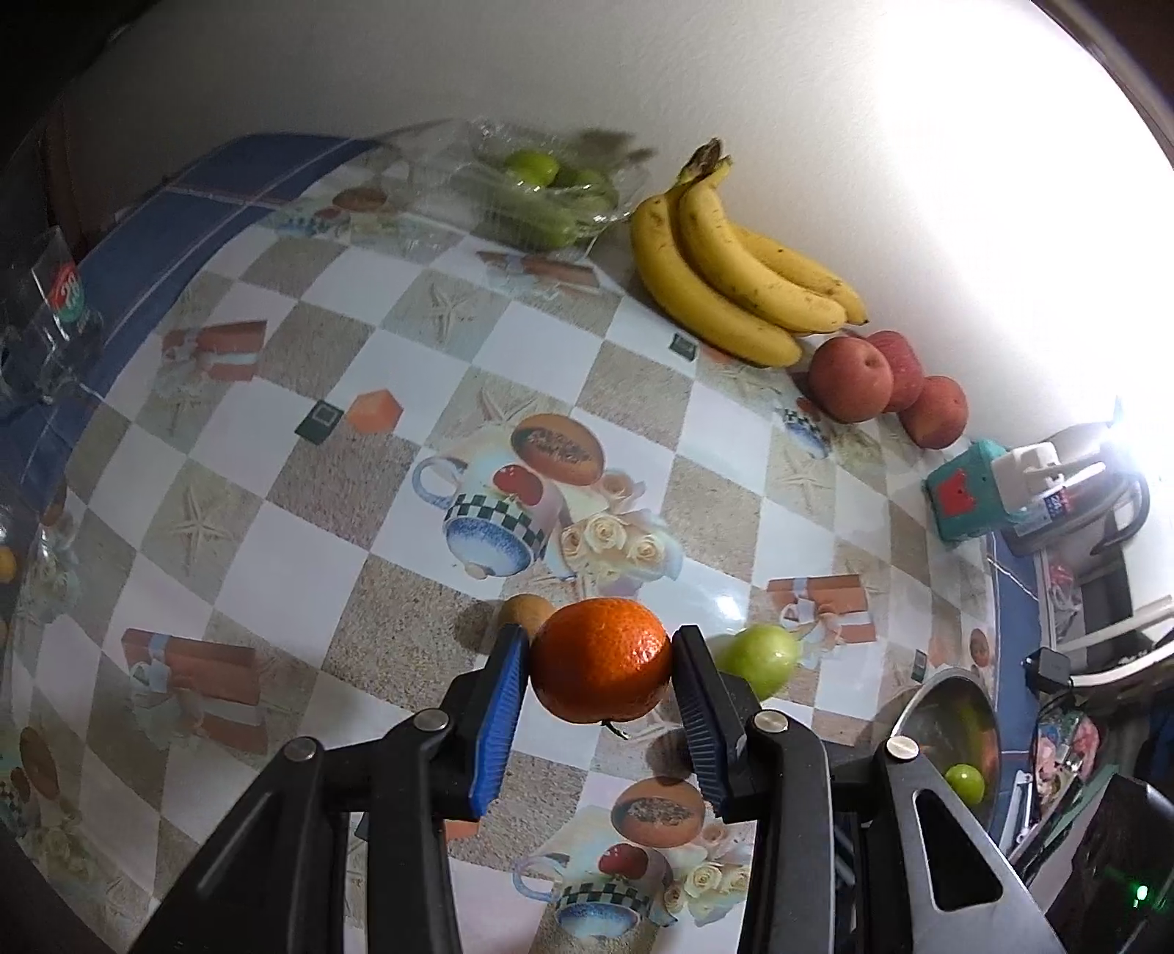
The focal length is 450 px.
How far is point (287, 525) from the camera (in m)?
0.187
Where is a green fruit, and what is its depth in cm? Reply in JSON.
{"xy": [764, 654], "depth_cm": 20.2}
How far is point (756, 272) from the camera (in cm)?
27.8
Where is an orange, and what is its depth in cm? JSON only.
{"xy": [601, 657], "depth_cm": 10.2}
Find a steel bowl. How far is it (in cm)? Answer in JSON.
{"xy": [947, 713], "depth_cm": 26.9}
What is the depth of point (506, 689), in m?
0.089
